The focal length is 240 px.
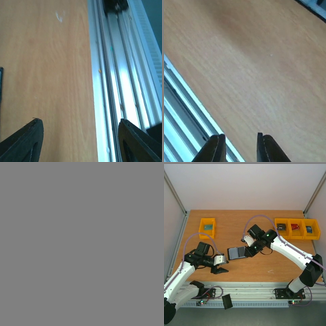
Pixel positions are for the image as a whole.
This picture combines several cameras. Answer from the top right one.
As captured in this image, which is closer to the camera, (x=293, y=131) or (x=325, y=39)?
(x=325, y=39)

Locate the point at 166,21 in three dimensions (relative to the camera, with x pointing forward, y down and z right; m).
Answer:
(0.318, -0.082, -0.107)

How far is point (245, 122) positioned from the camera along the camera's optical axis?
298 mm

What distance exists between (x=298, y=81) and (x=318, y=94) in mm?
26

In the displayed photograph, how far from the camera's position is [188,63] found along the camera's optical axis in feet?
1.035

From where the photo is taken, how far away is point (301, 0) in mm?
243

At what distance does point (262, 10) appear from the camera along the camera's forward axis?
0.883 ft

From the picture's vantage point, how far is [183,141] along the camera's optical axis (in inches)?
13.15

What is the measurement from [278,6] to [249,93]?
0.349 ft

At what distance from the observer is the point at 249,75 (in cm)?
28.7

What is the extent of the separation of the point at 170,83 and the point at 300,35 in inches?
7.91

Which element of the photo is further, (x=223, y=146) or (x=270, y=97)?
(x=270, y=97)

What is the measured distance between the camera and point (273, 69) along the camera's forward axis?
0.275m

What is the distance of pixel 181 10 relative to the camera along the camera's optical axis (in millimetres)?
308

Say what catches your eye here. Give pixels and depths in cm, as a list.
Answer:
- wooden table [290,100]: 27.4 cm

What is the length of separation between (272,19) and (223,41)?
66mm

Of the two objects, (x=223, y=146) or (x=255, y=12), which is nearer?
(x=223, y=146)

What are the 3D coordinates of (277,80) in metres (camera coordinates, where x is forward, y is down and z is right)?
(0.275, -0.001, 0.037)
